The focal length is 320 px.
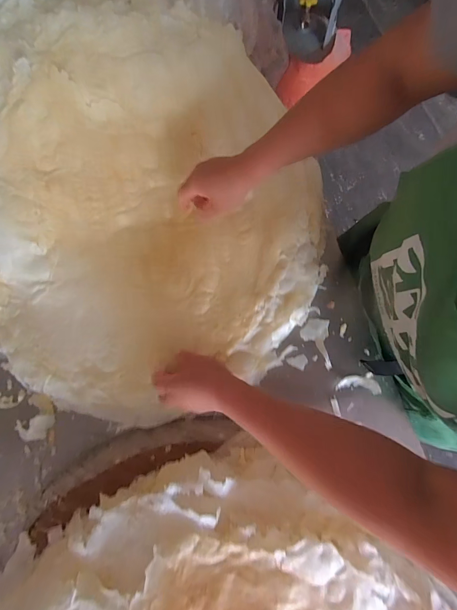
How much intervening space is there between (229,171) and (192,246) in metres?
0.180

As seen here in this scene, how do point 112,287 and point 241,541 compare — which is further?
point 112,287

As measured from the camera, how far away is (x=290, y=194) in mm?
554

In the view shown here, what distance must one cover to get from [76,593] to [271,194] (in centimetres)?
61.1

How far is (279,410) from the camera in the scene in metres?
0.376

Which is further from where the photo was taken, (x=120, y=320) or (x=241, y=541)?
(x=120, y=320)

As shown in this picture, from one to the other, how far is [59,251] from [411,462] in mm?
567

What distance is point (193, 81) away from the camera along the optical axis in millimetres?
478

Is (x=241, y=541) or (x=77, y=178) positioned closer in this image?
(x=241, y=541)

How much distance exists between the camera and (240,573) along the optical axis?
42.6 cm

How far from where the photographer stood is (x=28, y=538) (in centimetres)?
52.6

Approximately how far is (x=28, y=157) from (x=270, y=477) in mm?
599

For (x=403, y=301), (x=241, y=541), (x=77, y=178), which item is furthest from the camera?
(x=77, y=178)

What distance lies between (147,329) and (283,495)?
306mm

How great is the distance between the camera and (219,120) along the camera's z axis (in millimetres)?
520

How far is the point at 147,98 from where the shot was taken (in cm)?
47.8

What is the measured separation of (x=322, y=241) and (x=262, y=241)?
113 millimetres

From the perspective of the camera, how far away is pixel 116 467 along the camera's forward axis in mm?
526

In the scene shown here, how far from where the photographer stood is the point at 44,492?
1.741 feet

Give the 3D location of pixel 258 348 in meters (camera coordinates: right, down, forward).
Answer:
(0.051, 0.062, 0.531)

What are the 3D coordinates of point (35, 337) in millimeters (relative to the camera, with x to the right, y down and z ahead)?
(-322, 45, 555)

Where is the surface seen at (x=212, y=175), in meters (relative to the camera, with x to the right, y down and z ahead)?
(-0.021, -0.187, 0.428)

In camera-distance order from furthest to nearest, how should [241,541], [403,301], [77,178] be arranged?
[77,178]
[241,541]
[403,301]
